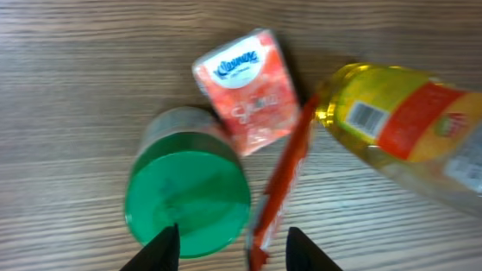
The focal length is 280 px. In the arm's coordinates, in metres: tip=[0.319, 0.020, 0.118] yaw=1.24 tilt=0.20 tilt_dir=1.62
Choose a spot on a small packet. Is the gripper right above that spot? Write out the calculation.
Small packet: at (240, 72)
Going straight down, the gripper lands at: (214, 175)
Gap right in the picture ~ 0.024 m
Gap up in the picture ~ 0.043 m
Picture right, in the arm's axes = (cos(yaw), sin(yaw)) = (cos(1.24), sin(1.24)) = (0.325, 0.946)
Picture up, in the arm's axes = (-sin(yaw), cos(yaw)) = (-0.946, 0.325)
Move = gap right * picture right + gap up * picture up = 0.024 * (0.325, 0.946) + 0.043 * (-0.946, 0.325) = (-0.033, 0.037) m
Goal = tip + move = (0.319, 0.020) + (-0.033, 0.037) = (0.286, 0.057) m
Length of the move = sqrt((-0.033)**2 + 0.037**2) = 0.050 m
Lined up (within 0.02 m)? 0.050 >= 0.02, so no
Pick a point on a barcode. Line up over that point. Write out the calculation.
Barcode: at (366, 117)
Going straight down, the gripper lands at: (214, 175)
Gap right in the picture ~ 0.096 m
Gap up in the picture ~ 0.019 m
Picture right, in the arm's axes = (cos(yaw), sin(yaw)) = (cos(1.24), sin(1.24)) = (0.325, 0.946)
Picture up, in the arm's axes = (-sin(yaw), cos(yaw)) = (-0.946, 0.325)
Move = gap right * picture right + gap up * picture up = 0.096 * (0.325, 0.946) + 0.019 * (-0.946, 0.325) = (0.013, 0.097) m
Goal = tip + move = (0.319, 0.020) + (0.013, 0.097) = (0.332, 0.117) m
Length of the move = sqrt(0.013**2 + 0.097**2) = 0.098 m
Lined up already (within 0.02 m)? 0.098 >= 0.02, so no
